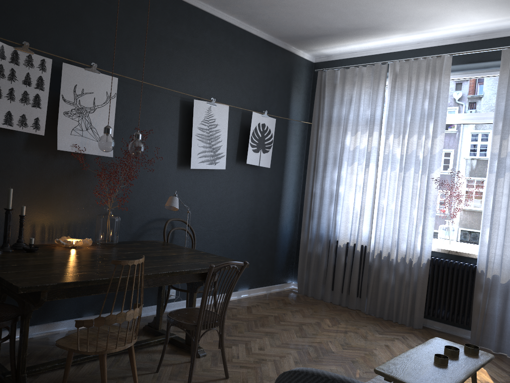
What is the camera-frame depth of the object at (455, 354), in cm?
221.6
